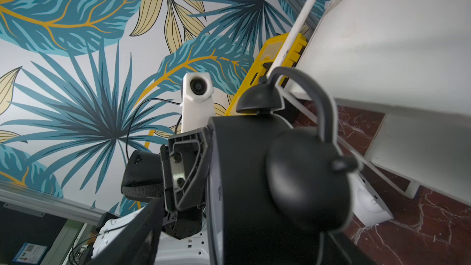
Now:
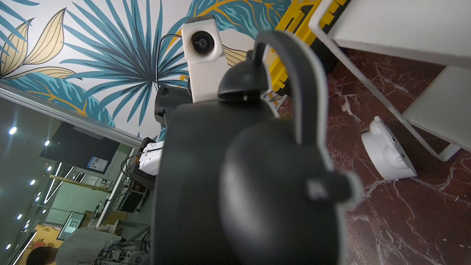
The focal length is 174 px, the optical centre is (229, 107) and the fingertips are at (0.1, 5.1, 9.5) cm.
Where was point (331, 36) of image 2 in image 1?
[288, 90]
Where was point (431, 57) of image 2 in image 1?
[372, 106]
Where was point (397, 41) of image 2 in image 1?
[343, 93]
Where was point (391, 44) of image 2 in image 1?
[339, 96]
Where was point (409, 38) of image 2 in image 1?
[353, 88]
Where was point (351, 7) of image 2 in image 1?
[301, 64]
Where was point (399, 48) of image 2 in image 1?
[345, 99]
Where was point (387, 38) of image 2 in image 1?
[335, 90]
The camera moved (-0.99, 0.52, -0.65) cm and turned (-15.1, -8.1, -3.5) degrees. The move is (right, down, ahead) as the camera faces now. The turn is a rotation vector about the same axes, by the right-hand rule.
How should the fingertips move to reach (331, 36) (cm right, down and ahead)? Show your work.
Same point in image 1: (288, 90)
Lens distortion: small
Corrected for the turn = (288, 90) rotated by (15.1, 8.1, 3.5) degrees = (325, 44)
Parallax in y = 44 - 36 = 8 px, too small to triangulate
Depth by eye ≈ 16.3 cm
Right of the camera ≈ 9.6 cm
Down from the camera ≈ -6.2 cm
From the fingertips = (right, down, depth) - fingertips = (9.6, -6.2, 16.3) - (0.1, 5.1, 9.5) = (9.5, -11.3, 6.8) cm
Would the fingertips close on that exact spot? no
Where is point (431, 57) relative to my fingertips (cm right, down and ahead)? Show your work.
Same point in image 1: (372, 106)
Lens distortion: small, but non-square pixels can throw off triangulation
Depth by eye ≈ 9.8 cm
Right of the camera ≈ 11.4 cm
Down from the camera ≈ -2.6 cm
From the fingertips = (right, down, depth) - fingertips = (11.4, -2.6, 9.8) - (0.1, 5.1, 9.5) = (11.3, -7.7, 0.3) cm
Would the fingertips close on that exact spot? no
